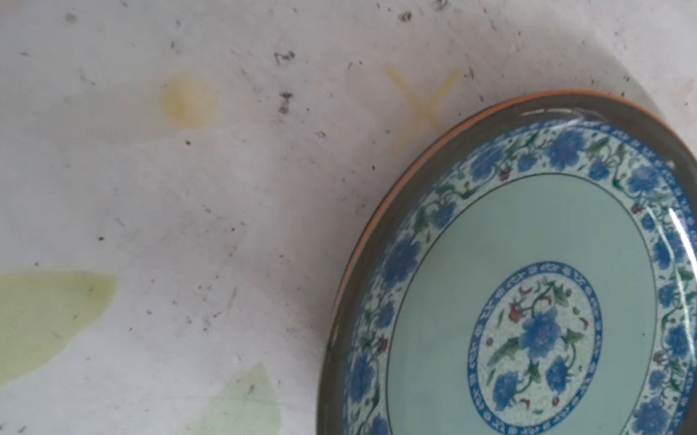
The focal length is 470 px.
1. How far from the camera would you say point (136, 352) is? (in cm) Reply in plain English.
Looking through the camera, point (136, 352) is about 13.4 cm away.
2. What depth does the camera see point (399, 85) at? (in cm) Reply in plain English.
In camera coordinates, point (399, 85) has a depth of 13.8 cm.
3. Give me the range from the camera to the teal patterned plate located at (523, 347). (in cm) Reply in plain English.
The z-distance from the camera to the teal patterned plate located at (523, 347) is 14.9 cm.
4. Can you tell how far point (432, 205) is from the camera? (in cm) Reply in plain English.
The z-distance from the camera to point (432, 205) is 13.2 cm.
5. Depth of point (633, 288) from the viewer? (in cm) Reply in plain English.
From the viewpoint of this photo, point (633, 288) is 15.4 cm away.
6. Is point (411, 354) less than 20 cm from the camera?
Yes
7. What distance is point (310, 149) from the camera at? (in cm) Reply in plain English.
The depth at point (310, 149) is 13.6 cm.
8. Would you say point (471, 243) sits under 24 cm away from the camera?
Yes
